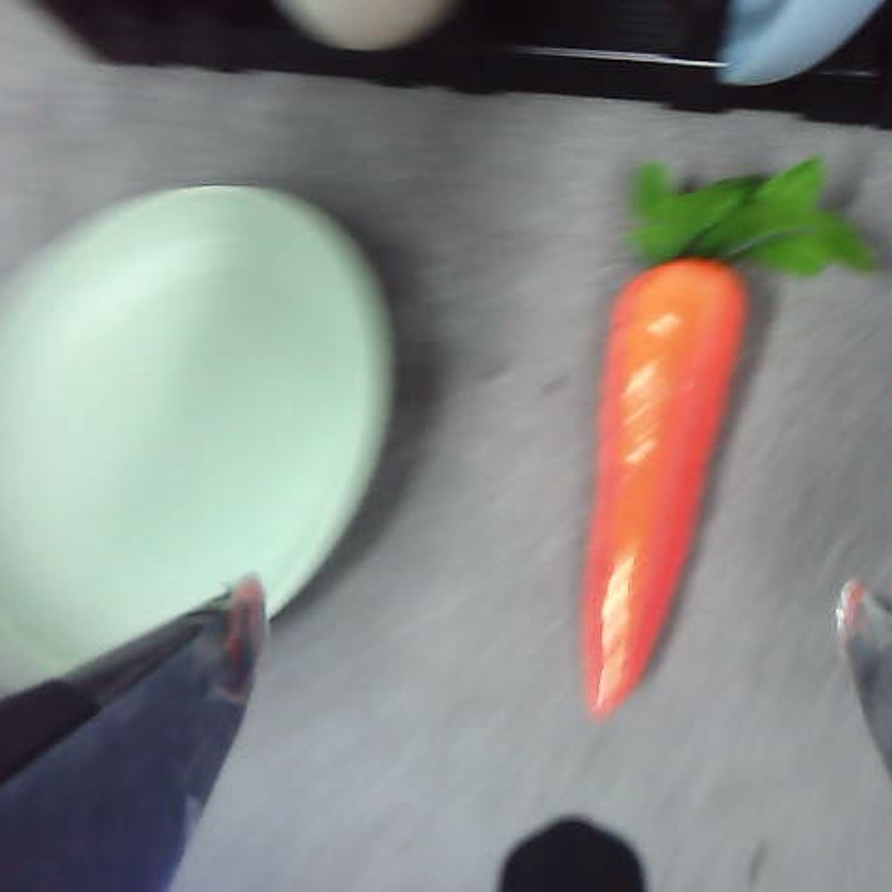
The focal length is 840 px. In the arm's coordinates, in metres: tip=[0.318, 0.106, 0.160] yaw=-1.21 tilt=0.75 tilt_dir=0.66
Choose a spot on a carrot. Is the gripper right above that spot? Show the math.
Carrot: at (679, 320)
Where the gripper would land: (673, 673)
Gap right in the picture ≈ 0.011 m
Gap up in the picture ≈ 0.103 m
Picture right, in the arm's axes = (cos(yaw), sin(yaw)) = (cos(-1.21), sin(-1.21)) = (0.353, -0.936)
Picture up, in the arm's axes = (-sin(yaw), cos(yaw)) = (0.936, 0.353)
Move = gap right × picture right + gap up × picture up = 0.011 × (0.353, -0.936) + 0.103 × (0.936, 0.353) = (0.100, 0.026) m
Goal = tip + move = (0.318, 0.106) + (0.100, 0.026) = (0.418, 0.132) m
Distance to move = √(0.100² + 0.026²) = 0.103 m
Lined up (within 0.02 m)? 0.103 ≥ 0.02, so no
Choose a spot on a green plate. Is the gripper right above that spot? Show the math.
Green plate: at (175, 389)
Where the gripper would land: (673, 673)
Gap right in the picture ≈ -0.203 m
Gap up in the picture ≈ 0.116 m
Picture right, in the arm's axes = (cos(yaw), sin(yaw)) = (cos(-1.21), sin(-1.21)) = (0.353, -0.936)
Picture up, in the arm's axes = (-sin(yaw), cos(yaw)) = (0.936, 0.353)
Move = gap right × picture right + gap up × picture up = -0.203 × (0.353, -0.936) + 0.116 × (0.936, 0.353) = (0.037, 0.231) m
Goal = tip + move = (0.318, 0.106) + (0.037, 0.231) = (0.355, 0.337) m
Distance to move = √(0.037² + 0.231²) = 0.234 m
Lined up (within 0.02 m)? 0.234 ≥ 0.02, so no
